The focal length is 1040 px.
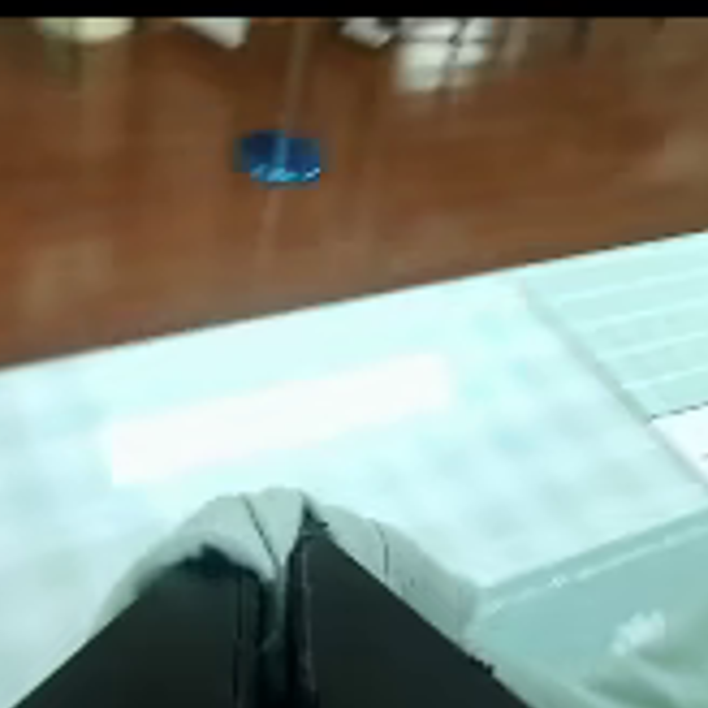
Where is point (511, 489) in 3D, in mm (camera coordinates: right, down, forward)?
(152, 132, 1008)

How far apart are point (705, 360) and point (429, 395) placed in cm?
36.5

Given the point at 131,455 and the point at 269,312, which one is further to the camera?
the point at 269,312

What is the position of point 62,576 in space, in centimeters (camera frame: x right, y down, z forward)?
(-23.5, 18.0, 82.0)

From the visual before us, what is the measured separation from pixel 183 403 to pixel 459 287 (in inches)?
15.54

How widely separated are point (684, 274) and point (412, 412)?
501 mm

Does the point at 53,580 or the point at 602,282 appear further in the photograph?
the point at 602,282

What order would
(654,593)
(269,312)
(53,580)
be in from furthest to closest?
1. (269,312)
2. (654,593)
3. (53,580)

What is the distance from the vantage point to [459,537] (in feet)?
3.112

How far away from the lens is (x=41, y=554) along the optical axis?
831mm

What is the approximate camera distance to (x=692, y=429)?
113.9 centimetres

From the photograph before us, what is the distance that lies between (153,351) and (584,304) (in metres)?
0.533

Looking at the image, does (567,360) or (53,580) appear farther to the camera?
(567,360)

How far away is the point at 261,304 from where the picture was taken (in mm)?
1217

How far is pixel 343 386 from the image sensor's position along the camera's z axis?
1.062 m

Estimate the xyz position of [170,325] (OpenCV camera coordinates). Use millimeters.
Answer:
(-203, -31, 1143)

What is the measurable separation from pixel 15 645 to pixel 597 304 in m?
0.797

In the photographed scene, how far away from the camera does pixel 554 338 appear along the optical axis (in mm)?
1200

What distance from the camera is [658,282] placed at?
133.6cm

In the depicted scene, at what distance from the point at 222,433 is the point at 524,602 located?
315 millimetres

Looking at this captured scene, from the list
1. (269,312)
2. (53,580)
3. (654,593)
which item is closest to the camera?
(53,580)

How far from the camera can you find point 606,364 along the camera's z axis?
46.78 inches

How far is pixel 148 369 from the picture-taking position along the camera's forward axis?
3.332 feet
